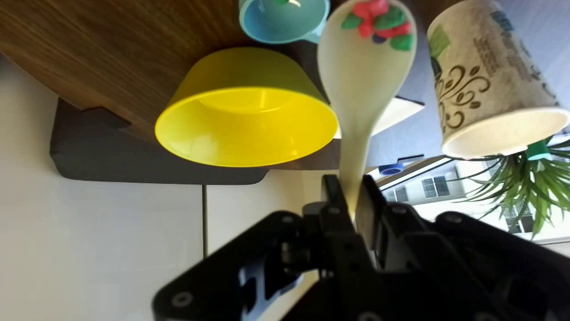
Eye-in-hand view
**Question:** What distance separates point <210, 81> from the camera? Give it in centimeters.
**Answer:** 25.8 cm

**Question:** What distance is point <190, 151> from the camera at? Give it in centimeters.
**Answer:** 36.6 cm

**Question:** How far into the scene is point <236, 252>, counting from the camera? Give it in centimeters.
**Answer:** 10.1 cm

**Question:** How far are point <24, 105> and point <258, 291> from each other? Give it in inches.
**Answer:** 80.5 in

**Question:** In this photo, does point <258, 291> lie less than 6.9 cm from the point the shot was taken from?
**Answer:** No

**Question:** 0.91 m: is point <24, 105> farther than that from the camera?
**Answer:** Yes

